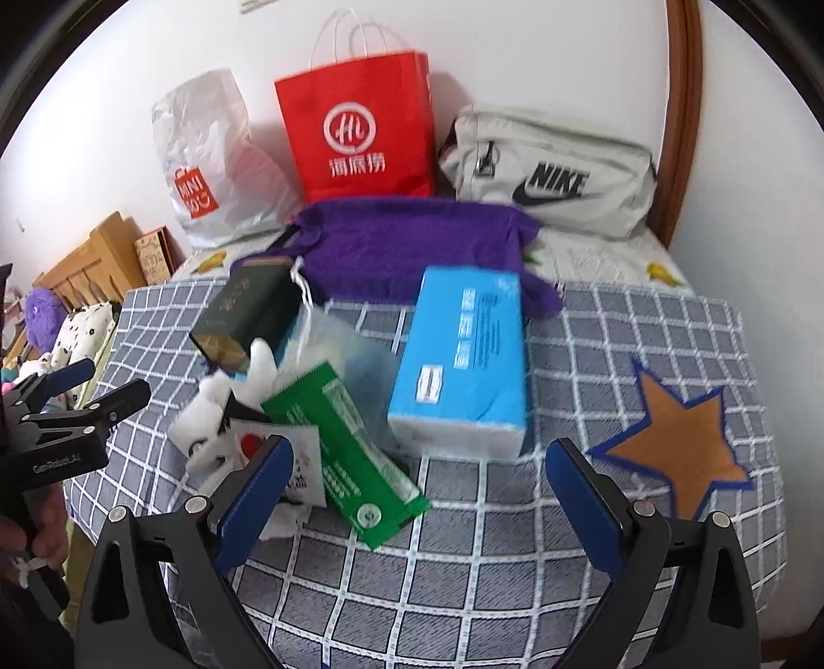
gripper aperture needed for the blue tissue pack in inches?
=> 3.3
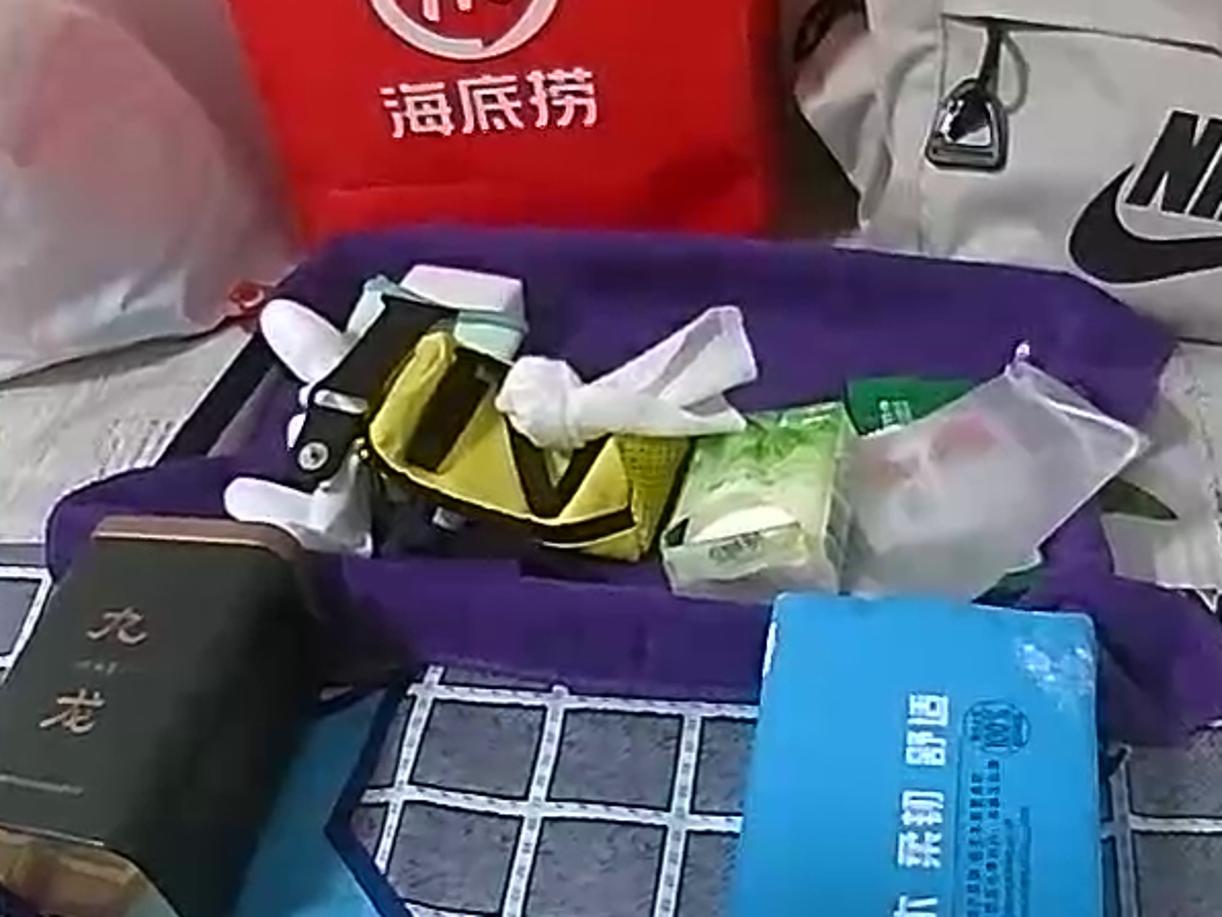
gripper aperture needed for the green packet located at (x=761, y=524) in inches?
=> 2.1
